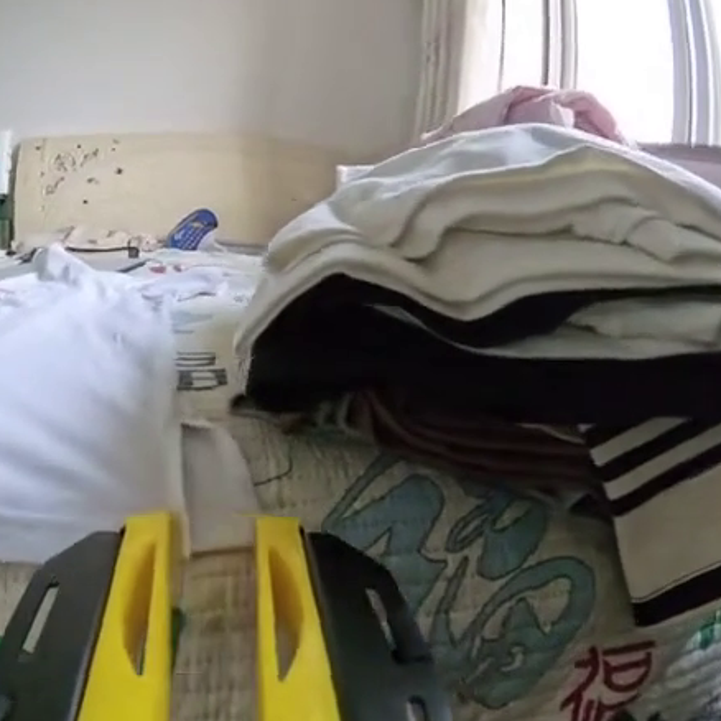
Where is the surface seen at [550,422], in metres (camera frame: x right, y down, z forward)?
(0.108, 0.028, 0.263)

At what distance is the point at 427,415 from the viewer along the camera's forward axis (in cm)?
28.3

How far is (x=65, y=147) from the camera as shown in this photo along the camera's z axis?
313.4 centimetres

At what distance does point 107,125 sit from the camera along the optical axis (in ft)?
10.660

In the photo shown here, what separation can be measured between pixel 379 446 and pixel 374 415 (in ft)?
0.068

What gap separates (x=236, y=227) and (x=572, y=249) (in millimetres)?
3635

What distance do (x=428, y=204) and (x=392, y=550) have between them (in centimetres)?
18.8

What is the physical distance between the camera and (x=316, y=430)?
0.987 ft

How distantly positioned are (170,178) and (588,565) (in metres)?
3.822

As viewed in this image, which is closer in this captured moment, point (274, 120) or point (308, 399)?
point (308, 399)

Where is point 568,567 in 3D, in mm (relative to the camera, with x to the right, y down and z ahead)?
(149, 125, 291)

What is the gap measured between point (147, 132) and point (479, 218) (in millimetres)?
3921

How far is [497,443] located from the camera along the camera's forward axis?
0.285 meters

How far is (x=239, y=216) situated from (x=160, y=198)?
61.3 cm

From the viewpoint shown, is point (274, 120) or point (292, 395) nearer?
point (292, 395)

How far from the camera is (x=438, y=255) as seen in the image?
255 millimetres

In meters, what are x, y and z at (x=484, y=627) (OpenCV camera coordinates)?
(0.088, 0.158, 0.263)

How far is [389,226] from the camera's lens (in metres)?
0.261

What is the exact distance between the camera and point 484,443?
28.6cm

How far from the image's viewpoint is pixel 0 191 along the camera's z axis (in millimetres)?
2855

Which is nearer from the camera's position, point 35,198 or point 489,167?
point 489,167
